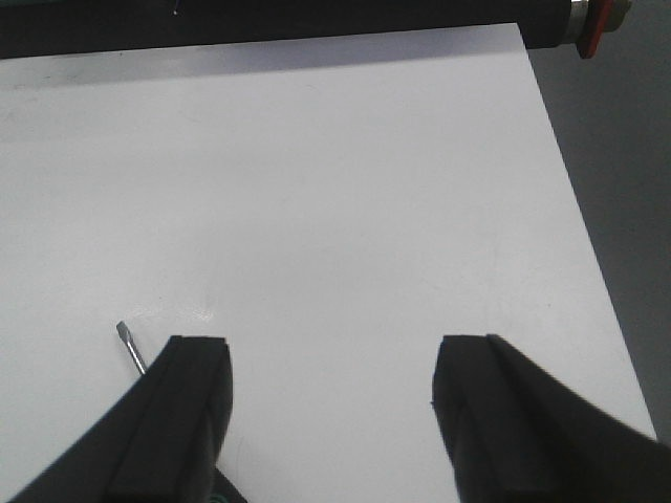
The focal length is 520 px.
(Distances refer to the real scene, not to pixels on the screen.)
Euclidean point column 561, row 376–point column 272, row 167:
11.6 inches
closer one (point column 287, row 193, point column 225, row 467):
point column 225, row 467
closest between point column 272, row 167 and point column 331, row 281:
point column 331, row 281
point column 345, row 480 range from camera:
12.2 inches
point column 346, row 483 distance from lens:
12.1 inches
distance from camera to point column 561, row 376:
13.2 inches
